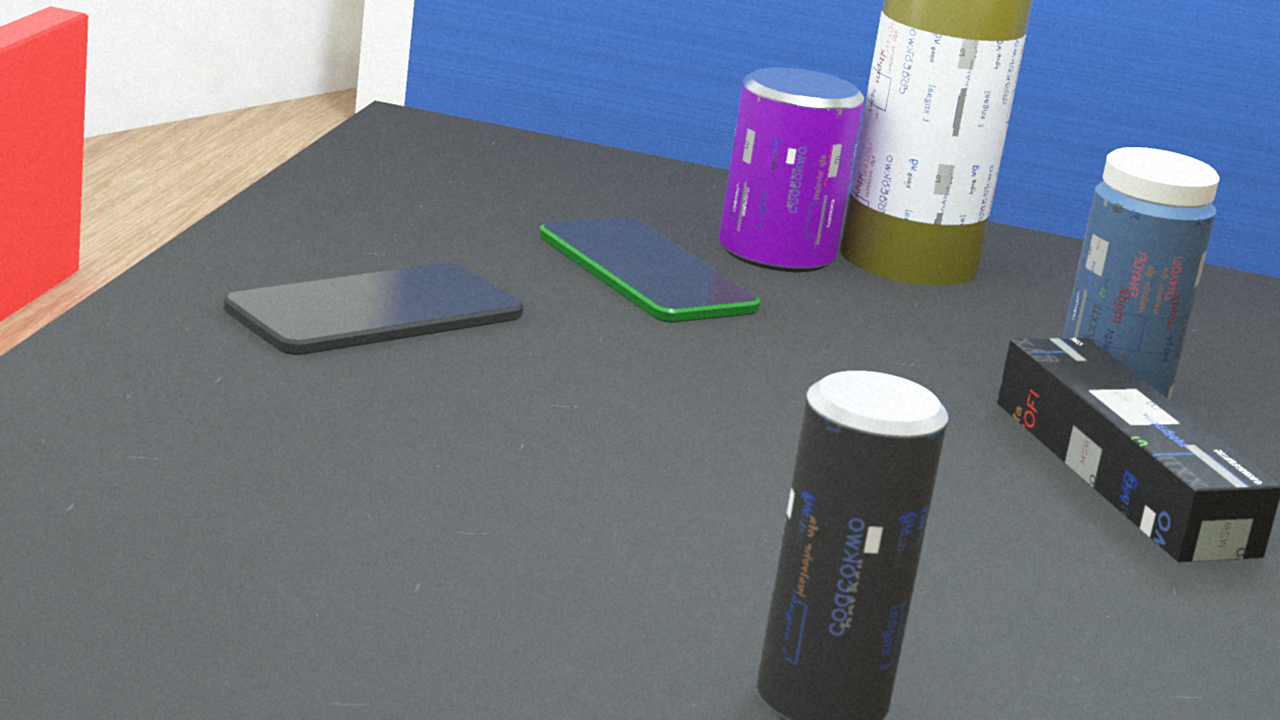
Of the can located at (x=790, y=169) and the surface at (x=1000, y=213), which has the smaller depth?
I'd say the can located at (x=790, y=169).
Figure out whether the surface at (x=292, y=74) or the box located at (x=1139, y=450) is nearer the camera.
The nearer one is the box located at (x=1139, y=450).
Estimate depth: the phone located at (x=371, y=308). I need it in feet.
The phone located at (x=371, y=308) sits about 3.9 feet away.
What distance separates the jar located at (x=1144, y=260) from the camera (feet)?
It's 3.8 feet away.
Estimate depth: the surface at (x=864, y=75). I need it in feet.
It's about 5.2 feet away.
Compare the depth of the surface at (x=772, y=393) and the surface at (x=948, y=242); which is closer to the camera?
The surface at (x=772, y=393) is closest.
